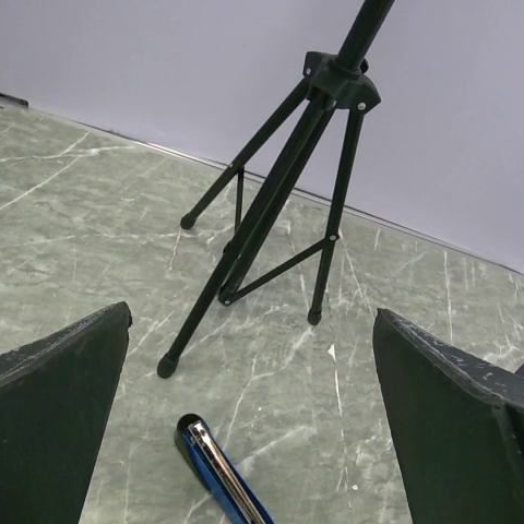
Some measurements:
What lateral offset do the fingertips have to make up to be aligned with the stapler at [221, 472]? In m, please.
left 0.035 m
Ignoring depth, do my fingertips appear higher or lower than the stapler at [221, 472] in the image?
higher
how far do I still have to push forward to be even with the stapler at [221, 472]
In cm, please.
about 1.7 cm
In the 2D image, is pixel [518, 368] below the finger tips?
yes
